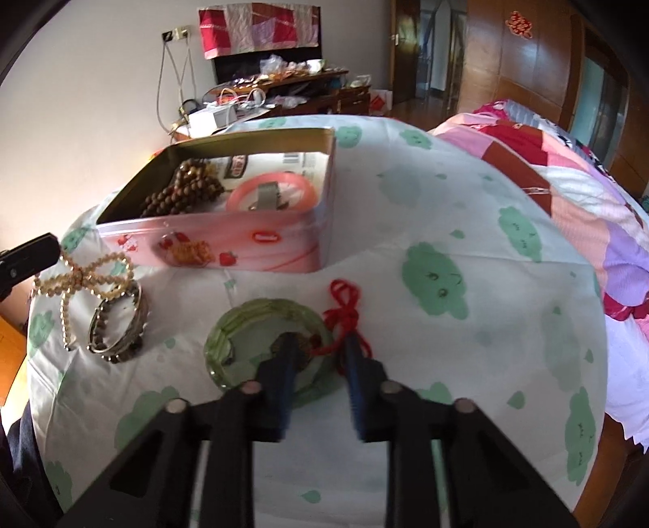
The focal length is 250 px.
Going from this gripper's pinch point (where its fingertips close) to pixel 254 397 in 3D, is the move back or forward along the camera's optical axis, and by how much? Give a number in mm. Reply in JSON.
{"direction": "back", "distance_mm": 57}

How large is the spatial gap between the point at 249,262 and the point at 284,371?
90 mm

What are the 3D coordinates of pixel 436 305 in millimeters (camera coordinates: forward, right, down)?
(139, 73, 17)

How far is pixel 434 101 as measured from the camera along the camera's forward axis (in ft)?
9.785

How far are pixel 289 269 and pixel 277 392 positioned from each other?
0.093 meters

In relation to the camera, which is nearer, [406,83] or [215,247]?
[215,247]

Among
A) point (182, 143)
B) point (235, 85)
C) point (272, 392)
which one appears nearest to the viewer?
point (272, 392)

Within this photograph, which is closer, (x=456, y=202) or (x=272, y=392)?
(x=272, y=392)

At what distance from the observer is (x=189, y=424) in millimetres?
60

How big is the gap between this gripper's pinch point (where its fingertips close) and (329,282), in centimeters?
4.4

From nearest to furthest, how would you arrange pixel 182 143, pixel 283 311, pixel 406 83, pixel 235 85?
pixel 283 311 < pixel 182 143 < pixel 235 85 < pixel 406 83

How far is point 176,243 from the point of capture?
15.0cm

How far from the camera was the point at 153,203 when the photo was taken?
17.8cm

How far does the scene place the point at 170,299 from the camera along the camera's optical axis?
0.503ft

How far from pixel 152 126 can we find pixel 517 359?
5.327 ft

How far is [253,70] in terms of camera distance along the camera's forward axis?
1.101 metres

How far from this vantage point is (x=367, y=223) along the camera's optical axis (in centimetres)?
18.9

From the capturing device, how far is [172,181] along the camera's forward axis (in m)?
0.247

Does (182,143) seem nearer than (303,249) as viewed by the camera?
No

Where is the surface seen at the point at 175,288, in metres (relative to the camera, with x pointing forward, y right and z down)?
(0.158, -0.102, 0.008)

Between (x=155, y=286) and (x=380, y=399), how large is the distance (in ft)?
0.561

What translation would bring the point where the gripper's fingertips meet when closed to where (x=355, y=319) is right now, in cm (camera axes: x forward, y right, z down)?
(0.6, 2.0, -1.3)

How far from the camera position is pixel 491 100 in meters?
1.645

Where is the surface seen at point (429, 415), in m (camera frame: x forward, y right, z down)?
(0.066, 0.037, 0.045)

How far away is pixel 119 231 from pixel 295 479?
199mm

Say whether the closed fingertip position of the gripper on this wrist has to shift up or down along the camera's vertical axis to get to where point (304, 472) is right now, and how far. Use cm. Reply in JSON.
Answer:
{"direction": "down", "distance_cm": 5.4}

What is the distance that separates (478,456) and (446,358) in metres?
0.081
